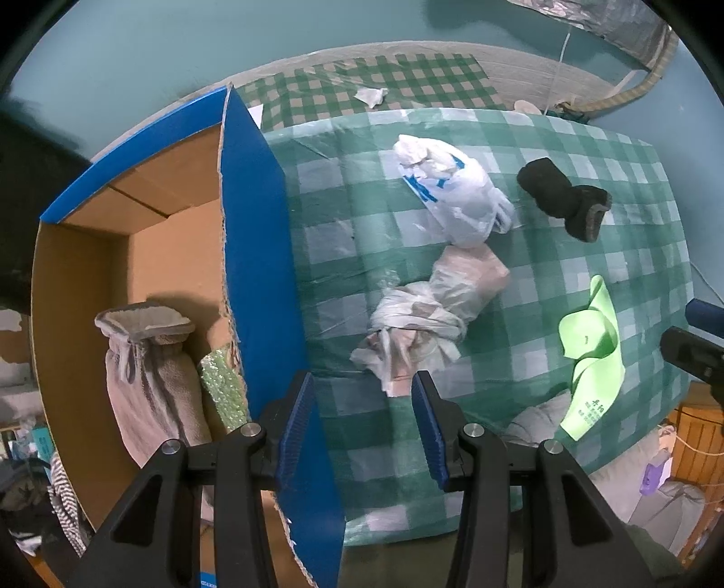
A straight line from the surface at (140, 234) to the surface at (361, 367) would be 25.4 centimeters long.
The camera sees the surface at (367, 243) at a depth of 20.2 centimeters.
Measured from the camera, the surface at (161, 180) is 15.7 centimeters away.
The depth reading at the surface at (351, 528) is 18.6 centimeters.
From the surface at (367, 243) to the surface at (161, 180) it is 17.2 centimeters.
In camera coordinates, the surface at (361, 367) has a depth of 19.6 centimeters.
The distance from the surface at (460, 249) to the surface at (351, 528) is 24.7 centimeters.
